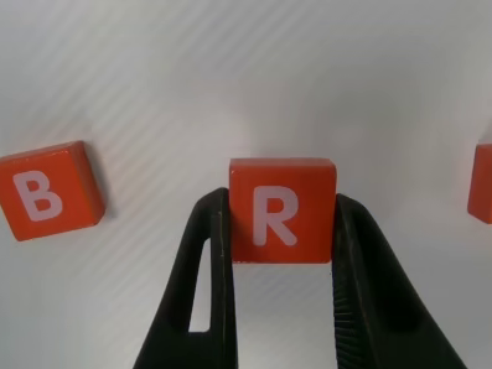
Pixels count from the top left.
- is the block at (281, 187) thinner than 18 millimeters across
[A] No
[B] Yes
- [A]
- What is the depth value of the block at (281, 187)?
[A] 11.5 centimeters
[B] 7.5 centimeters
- [A]
